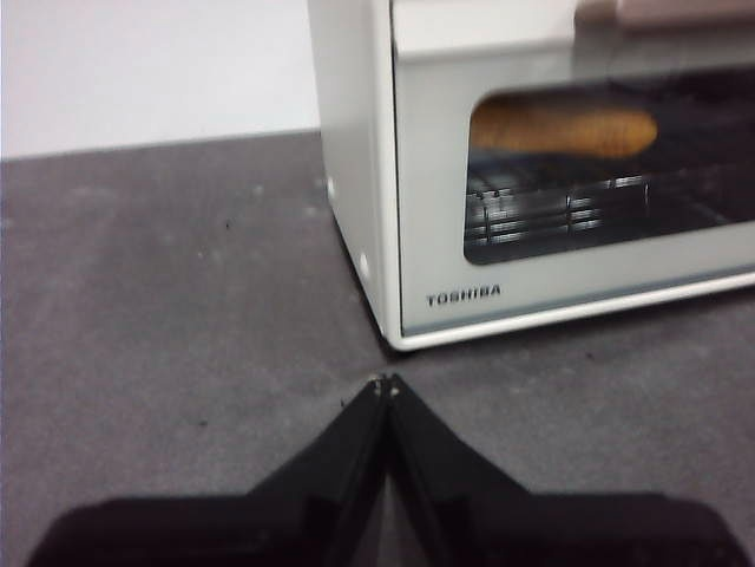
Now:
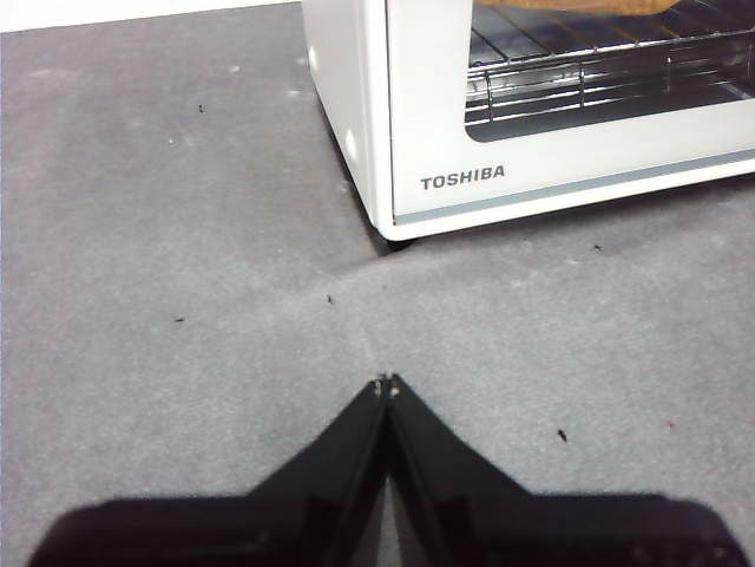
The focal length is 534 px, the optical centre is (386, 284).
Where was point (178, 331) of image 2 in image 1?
[202, 434]
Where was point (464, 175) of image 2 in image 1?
[464, 292]
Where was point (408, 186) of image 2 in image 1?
[415, 302]
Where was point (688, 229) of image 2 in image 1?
[673, 340]
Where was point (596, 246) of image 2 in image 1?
[589, 355]
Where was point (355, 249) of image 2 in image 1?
[366, 357]
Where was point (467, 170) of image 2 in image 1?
[467, 288]
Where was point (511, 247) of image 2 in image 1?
[510, 355]
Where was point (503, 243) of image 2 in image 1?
[502, 352]
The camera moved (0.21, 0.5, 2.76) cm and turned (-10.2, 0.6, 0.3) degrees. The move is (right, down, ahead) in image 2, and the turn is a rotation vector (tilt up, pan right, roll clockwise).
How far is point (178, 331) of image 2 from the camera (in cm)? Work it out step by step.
In image 1: (202, 434)
Lens distortion: small
Without the rotation = (202, 434) rotated by (10.2, -0.6, -0.3) degrees = (202, 337)
Parallax in x = 202 - 178 = 24 px
Pixels from centre = 202 - 386 = -184 px
Depth = (focal length * move right - pixels from centre * move ahead) / parallax = (534 * 0.21 - (-184) * 2.76) / 24 = (112.14 - (-507.84)) / 24 = 619.98 / 24 = 25.8 cm
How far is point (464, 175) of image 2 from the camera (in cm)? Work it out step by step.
In image 1: (464, 292)
Lens distortion: small
Without the rotation = (464, 292) rotated by (10.2, -0.6, -0.3) degrees = (459, 196)
Parallax in y = 196 - 175 = 21 px
Pixels from centre = 196 - 284 = -88 px
Depth = (focal length * move down - pixels from centre * move ahead) / parallax = (534 * 0.5 - (-88) * 2.76) / 21 = (267 - (-242.88)) / 21 = 509.88 / 21 = 24.3 cm
